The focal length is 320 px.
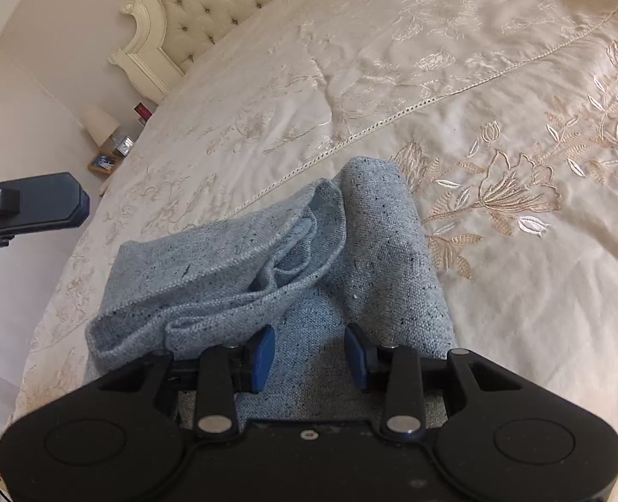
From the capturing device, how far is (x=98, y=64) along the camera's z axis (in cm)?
148.1

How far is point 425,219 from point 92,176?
2.223 metres

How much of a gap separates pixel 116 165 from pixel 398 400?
2166mm

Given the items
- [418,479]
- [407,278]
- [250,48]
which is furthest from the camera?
[250,48]

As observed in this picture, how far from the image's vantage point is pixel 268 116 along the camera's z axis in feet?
1.381

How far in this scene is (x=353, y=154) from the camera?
261mm

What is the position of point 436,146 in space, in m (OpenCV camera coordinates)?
(0.092, -0.076, 0.211)

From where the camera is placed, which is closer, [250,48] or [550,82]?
[550,82]

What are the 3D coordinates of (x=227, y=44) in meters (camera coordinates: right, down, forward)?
(-0.391, -0.985, 1.274)

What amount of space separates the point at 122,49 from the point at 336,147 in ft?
6.625

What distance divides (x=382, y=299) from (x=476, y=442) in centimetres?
8.8

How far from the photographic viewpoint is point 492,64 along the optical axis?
239mm

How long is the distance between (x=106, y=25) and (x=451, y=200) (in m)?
2.212

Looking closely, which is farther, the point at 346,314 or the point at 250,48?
the point at 250,48

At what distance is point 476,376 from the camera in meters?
0.075

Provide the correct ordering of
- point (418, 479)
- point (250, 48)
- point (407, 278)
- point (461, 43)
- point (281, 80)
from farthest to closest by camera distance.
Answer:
point (250, 48), point (281, 80), point (461, 43), point (407, 278), point (418, 479)

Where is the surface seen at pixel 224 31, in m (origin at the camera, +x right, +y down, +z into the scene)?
(-0.480, -1.246, 1.471)

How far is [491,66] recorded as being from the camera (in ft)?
0.780

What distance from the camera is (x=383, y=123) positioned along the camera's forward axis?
26.5cm

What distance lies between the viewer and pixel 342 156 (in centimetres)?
26.9

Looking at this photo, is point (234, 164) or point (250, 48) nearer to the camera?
point (234, 164)

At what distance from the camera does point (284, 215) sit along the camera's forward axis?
0.529 feet

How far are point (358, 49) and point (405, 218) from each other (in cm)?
39.3
